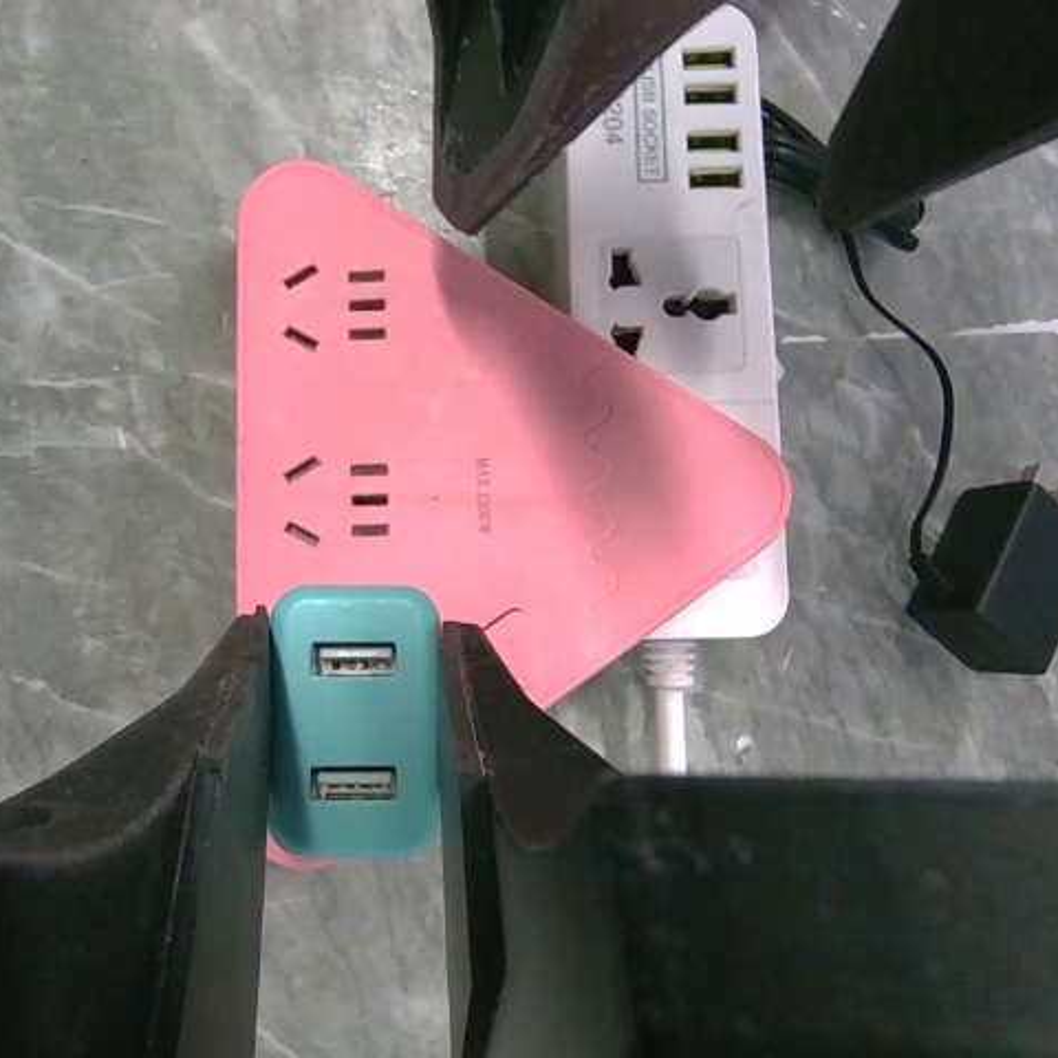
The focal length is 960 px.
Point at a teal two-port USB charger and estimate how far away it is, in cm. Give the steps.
Location: (353, 750)
Endpoints: (354, 587), (354, 858)
Span in the image = 858 - 587 = 271 px
Physical span ~ 4.0 cm
Distance = focal length * physical span / span in the image = 960 * 4.0 / 271 = 14.2 cm
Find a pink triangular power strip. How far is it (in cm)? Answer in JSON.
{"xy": [490, 488], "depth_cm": 19.9}
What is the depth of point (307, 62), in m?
0.25
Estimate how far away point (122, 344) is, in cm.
22.4
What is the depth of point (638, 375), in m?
0.20
